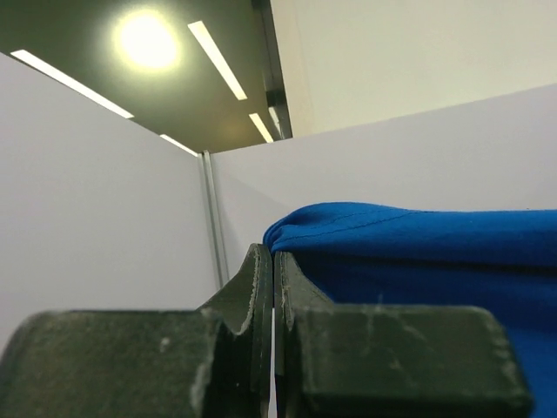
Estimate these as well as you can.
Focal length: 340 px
[INFO] closest between the spot at pixel column 200, row 243 and the spot at pixel column 329, row 276: spot at pixel column 329, row 276
[INFO] distance the spot at pixel column 305, row 15 to the spot at pixel column 309, row 149 (cm): 60.2
[INFO] more distant of the spot at pixel column 309, row 149 / the spot at pixel column 305, row 15: spot at pixel column 305, row 15
[INFO] camera-to-spot at pixel column 224, row 267 distance (cm): 85.7
[INFO] the spot at pixel column 14, row 267 depth (from camera) (cm): 37.1
[INFO] the spot at pixel column 407, row 158 camera range (cm): 81.0
[INFO] measured distance the spot at pixel column 200, row 243 to the spot at pixel column 14, row 267 (cm): 45.2
[INFO] the spot at pixel column 407, row 158 to the spot at pixel column 224, row 267 dist (cm): 51.9
